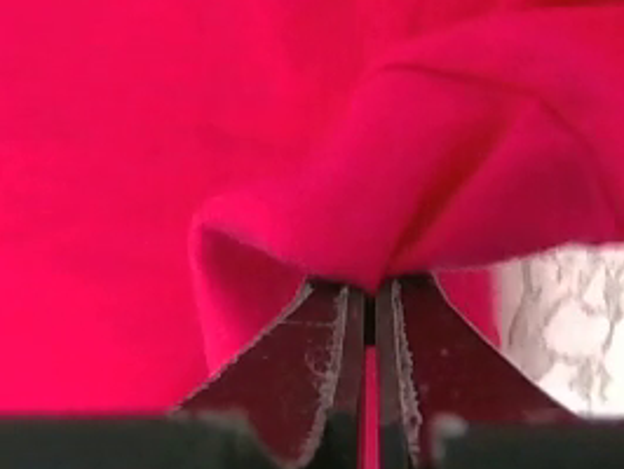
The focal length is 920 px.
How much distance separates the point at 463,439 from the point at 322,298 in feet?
0.251

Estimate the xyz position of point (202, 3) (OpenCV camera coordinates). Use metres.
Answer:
(-0.029, -0.061, 0.241)

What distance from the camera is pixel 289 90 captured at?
0.239 metres

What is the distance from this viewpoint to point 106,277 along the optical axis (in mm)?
258

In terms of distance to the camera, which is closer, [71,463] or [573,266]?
[71,463]

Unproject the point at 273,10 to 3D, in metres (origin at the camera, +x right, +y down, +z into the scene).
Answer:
(-0.010, -0.059, 0.237)

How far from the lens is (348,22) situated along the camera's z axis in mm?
233

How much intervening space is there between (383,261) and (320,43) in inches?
4.79

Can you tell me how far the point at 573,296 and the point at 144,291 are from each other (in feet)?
0.376

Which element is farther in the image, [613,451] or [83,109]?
[83,109]

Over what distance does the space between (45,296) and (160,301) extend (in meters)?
0.033

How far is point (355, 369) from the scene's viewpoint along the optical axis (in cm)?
9.2

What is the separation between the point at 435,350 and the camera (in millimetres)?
94

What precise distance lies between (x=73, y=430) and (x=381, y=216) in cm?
10.9

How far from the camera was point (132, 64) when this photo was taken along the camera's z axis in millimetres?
247

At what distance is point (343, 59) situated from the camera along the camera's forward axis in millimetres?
235

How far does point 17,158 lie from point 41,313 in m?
0.043

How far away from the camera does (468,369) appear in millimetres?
89

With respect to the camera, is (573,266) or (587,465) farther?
(573,266)

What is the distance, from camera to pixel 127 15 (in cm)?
24.6

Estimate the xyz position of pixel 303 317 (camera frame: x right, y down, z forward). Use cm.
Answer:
(-0.1, 0.9, 10.5)
